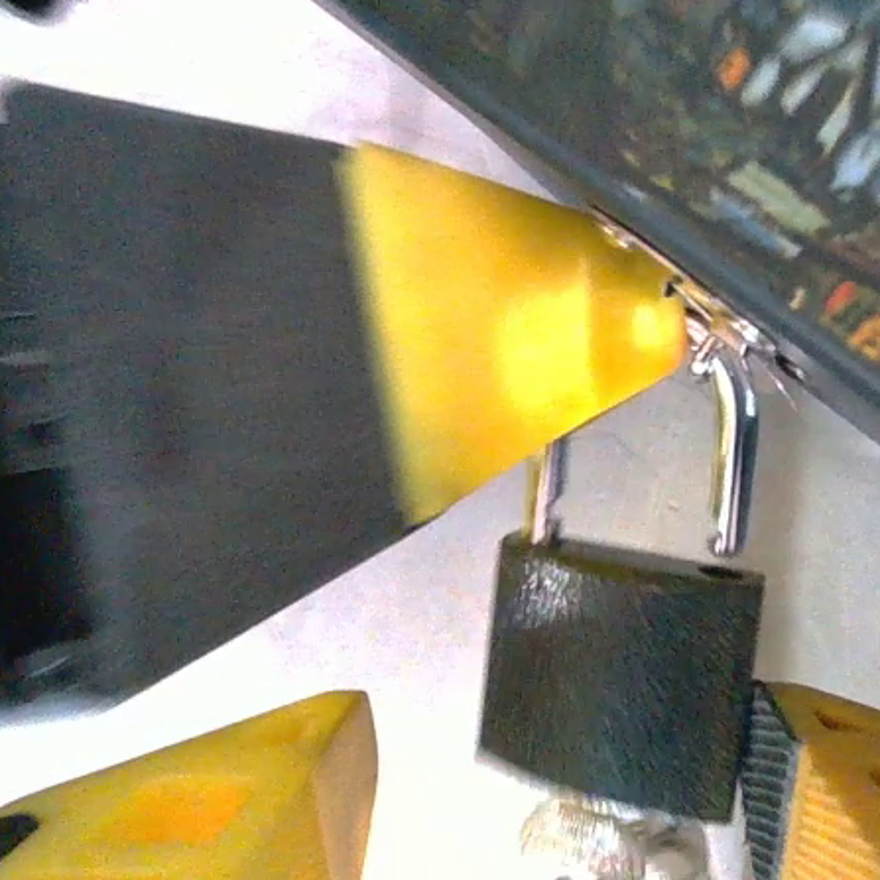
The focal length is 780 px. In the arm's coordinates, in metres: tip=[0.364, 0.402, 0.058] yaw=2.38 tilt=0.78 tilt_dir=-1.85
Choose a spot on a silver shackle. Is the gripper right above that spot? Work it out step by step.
Silver shackle: at (735, 449)
Going straight down, the gripper lands at: (556, 733)
Gap right in the image ≈ 0.023 m
Gap up in the image ≈ 0.033 m
Image right, in the arm's axes = (cos(yaw), sin(yaw)) = (cos(2.38), sin(2.38)) = (-0.724, 0.690)
Image up, in the arm's axes = (-sin(yaw), cos(yaw)) = (-0.690, -0.724)
Move = gap right * image right + gap up * image up = 0.023 * (-0.724, 0.690) + 0.033 * (-0.690, -0.724) = (-0.039, -0.008) m
Goal = tip + move = (0.364, 0.402) + (-0.039, -0.008) = (0.325, 0.394) m
Distance to move = sqrt((-0.039)^2 + (-0.008)^2) = 0.040 m
Lined up (within 0.02 m)? 0.040 >= 0.02, so no
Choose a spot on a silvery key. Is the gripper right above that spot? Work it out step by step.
Silvery key: at (603, 859)
Going straight down, the gripper lands at: (556, 733)
Gap right in the image ≈ 0.003 m
Gap up in the image ≈ -0.015 m
Image right, in the arm's axes = (cos(yaw), sin(yaw)) = (cos(2.38), sin(2.38)) = (-0.724, 0.690)
Image up, in the arm's axes = (-sin(yaw), cos(yaw)) = (-0.690, -0.724)
Move = gap right * image right + gap up * image up = 0.003 * (-0.724, 0.690) + (-0.015) * (-0.690, -0.724) = (0.008, 0.013) m
Goal = tip + move = (0.364, 0.402) + (0.008, 0.013) = (0.372, 0.415) m
Distance to move = sqrt(0.008^2 + 0.013^2) = 0.015 m
Lined up (within 0.02 m)? 0.015 < 0.02, so yes
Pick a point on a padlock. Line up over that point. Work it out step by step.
Padlock: at (623, 686)
Going straight down, the gripper lands at: (556, 733)
Gap right in the image ≈ 0.009 m
Gap up in the image ≈ 0.006 m
Image right, in the arm's axes = (cos(yaw), sin(yaw)) = (cos(2.38), sin(2.38)) = (-0.724, 0.690)
Image up, in the arm's axes = (-sin(yaw), cos(yaw)) = (-0.690, -0.724)
Move = gap right * image right + gap up * image up = 0.009 * (-0.724, 0.690) + 0.006 * (-0.690, -0.724) = (-0.011, 0.002) m
Goal = tip + move = (0.364, 0.402) + (-0.011, 0.002) = (0.353, 0.404) m
Distance to move = sqrt((-0.011)^2 + 0.002^2) = 0.011 m
Lined up to begin with (within 0.02 m)? 0.011 < 0.02, so yes
